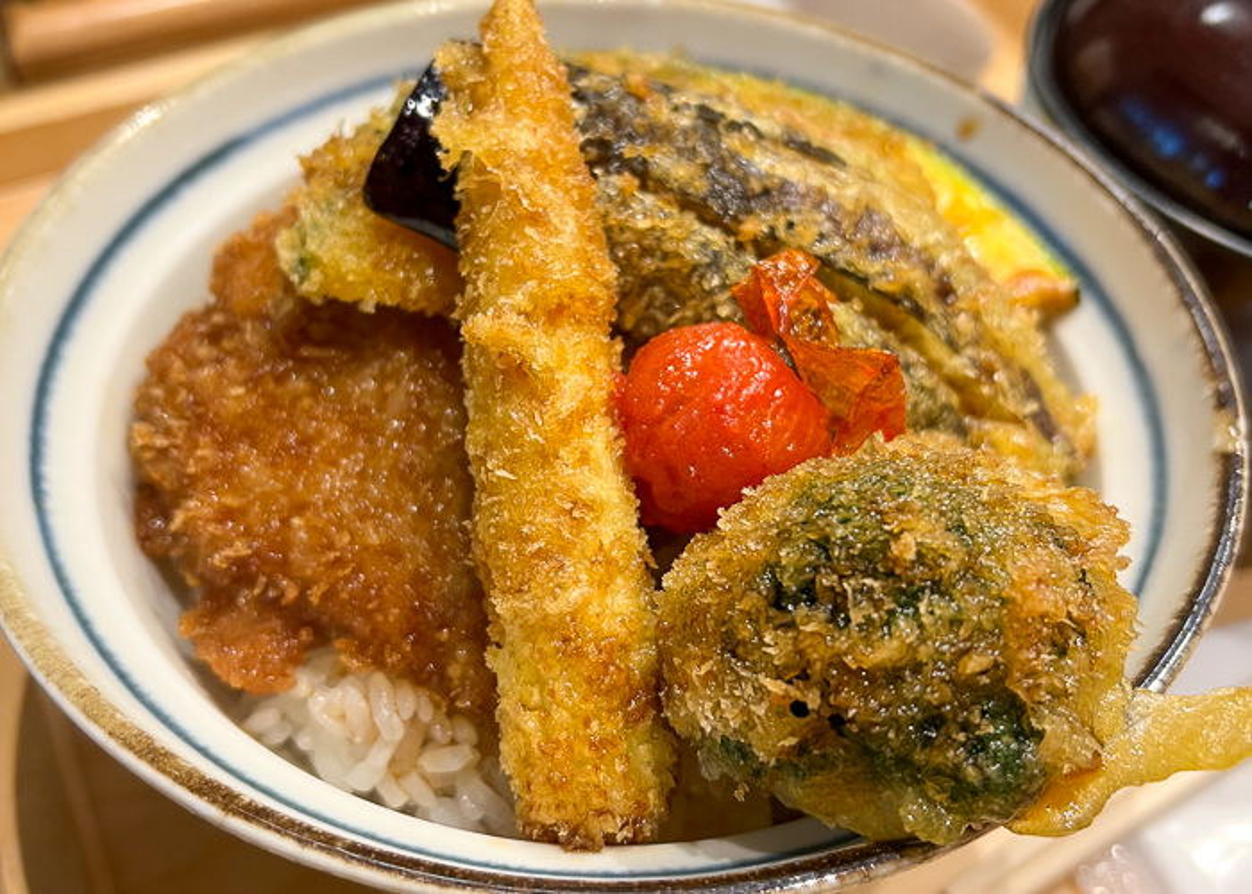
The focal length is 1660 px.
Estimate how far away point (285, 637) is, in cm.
23.7
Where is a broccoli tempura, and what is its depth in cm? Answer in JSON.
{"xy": [900, 639], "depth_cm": 18.4}
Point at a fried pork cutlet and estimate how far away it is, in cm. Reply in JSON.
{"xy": [310, 481], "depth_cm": 23.8}
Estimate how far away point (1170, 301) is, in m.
0.249
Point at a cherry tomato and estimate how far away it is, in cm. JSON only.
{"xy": [712, 422], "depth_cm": 21.4}
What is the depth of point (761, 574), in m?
0.192
